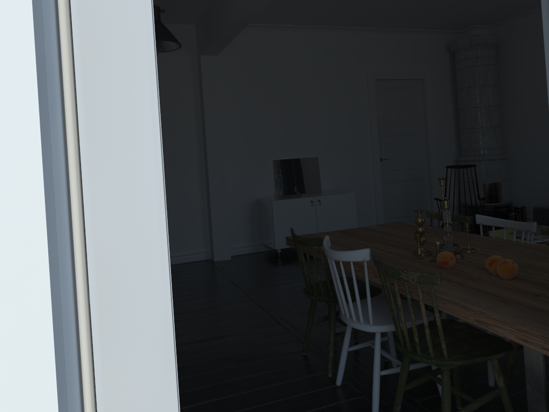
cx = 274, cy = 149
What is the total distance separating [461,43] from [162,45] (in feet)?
17.5

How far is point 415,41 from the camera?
748cm

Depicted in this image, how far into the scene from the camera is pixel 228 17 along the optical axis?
4754 millimetres

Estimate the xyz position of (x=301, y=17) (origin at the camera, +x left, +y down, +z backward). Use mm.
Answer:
(-352, -1747, -6267)

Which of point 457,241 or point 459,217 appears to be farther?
point 459,217

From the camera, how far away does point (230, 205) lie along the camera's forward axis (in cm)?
635

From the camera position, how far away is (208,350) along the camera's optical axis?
329 centimetres

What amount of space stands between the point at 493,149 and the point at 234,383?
5.79 m

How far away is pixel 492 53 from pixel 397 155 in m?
2.10

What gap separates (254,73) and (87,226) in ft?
20.8

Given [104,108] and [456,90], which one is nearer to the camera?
[104,108]

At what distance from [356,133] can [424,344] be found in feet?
16.8

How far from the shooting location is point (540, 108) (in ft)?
22.3

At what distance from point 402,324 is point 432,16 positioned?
5.58m

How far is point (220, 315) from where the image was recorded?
13.1ft

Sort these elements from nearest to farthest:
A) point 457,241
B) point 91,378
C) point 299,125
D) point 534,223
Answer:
point 91,378
point 534,223
point 457,241
point 299,125

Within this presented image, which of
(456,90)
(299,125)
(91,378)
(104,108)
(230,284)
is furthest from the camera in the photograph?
(456,90)

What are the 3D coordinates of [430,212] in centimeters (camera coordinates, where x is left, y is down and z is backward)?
(-116, 47, -352)

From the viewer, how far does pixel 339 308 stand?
3.95m

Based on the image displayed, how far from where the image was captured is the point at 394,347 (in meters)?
2.80

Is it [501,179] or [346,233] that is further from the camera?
[501,179]

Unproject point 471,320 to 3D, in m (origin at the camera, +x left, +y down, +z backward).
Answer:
(-0.73, 0.63, -1.74)

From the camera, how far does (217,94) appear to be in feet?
20.1
